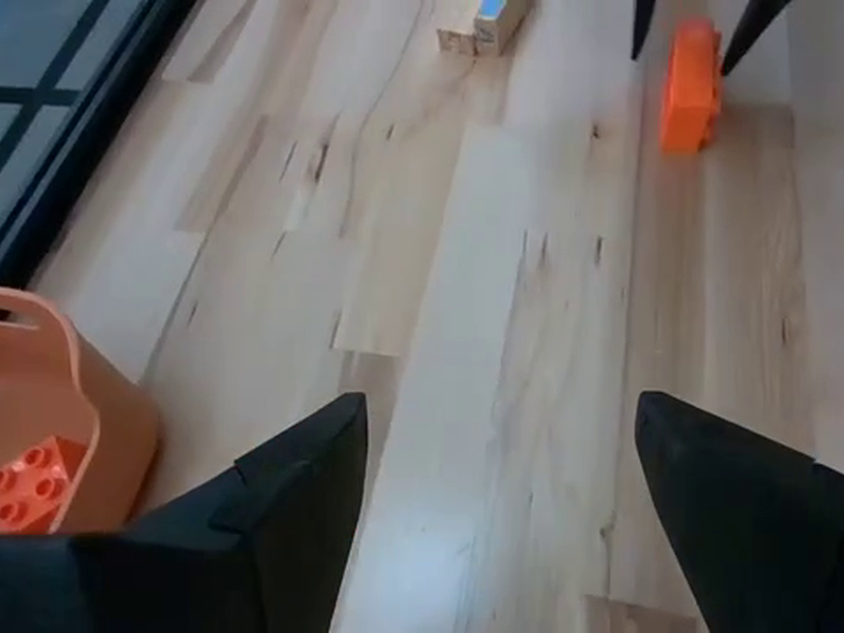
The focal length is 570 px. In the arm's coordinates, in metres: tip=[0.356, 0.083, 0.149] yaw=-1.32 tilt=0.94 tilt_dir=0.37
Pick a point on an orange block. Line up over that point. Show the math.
Orange block: at (23, 489)
Where the gripper would land: (531, 560)
Offset right in the image ≈ -0.212 m
Offset up in the image ≈ 0.028 m
Image right, in the arm's axes = (cos(yaw), sin(yaw)) = (cos(-1.32), sin(-1.32)) = (0.248, -0.969)
Image up, in the arm's axes = (-sin(yaw), cos(yaw)) = (0.969, 0.248)
Move = offset right * image right + offset up * image up = -0.212 * (0.248, -0.969) + 0.028 * (0.969, 0.248) = (-0.025, 0.212) m
Target = tip + move = (0.356, 0.083) + (-0.025, 0.212) = (0.331, 0.295) m
Distance to move = sqrt((-0.025)^2 + 0.212^2) = 0.213 m
Lined up before the move (within 0.02 m)? 0.213 >= 0.02, so no
